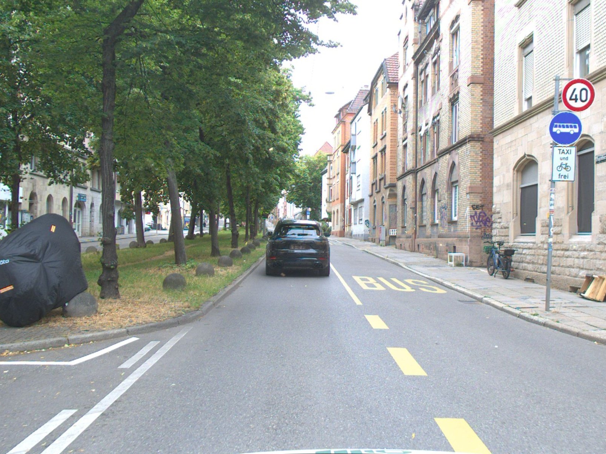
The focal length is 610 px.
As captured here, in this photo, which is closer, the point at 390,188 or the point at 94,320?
the point at 94,320

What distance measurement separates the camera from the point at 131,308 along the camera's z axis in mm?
9793

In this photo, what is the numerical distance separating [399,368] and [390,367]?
0.38ft

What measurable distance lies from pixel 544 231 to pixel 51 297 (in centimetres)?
1294

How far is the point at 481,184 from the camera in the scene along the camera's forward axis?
24020 mm

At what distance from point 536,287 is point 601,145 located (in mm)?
3901

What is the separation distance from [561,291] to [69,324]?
11.1 m

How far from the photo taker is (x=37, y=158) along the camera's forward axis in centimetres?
1919

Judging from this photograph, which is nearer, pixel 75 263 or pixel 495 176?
pixel 75 263

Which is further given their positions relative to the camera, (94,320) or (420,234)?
(420,234)

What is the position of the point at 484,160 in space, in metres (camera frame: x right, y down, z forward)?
(7.22, -2.52, 24.06)

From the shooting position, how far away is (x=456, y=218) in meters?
27.0

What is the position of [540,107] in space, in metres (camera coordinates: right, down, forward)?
(6.62, -3.19, 16.74)

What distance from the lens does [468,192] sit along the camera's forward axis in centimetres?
2430

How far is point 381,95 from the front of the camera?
48.6 m

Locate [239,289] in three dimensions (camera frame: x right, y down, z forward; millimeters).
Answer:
(-1512, 1446, 14794)

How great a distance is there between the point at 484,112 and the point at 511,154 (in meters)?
5.23

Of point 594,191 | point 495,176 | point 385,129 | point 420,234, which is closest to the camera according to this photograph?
point 594,191

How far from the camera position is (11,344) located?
24.7 feet

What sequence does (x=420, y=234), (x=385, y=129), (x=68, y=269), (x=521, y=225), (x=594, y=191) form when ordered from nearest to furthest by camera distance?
(x=68, y=269) < (x=594, y=191) < (x=521, y=225) < (x=420, y=234) < (x=385, y=129)

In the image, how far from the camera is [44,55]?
10.9 meters

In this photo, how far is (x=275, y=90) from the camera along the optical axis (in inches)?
901

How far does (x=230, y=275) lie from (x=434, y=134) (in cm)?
1932
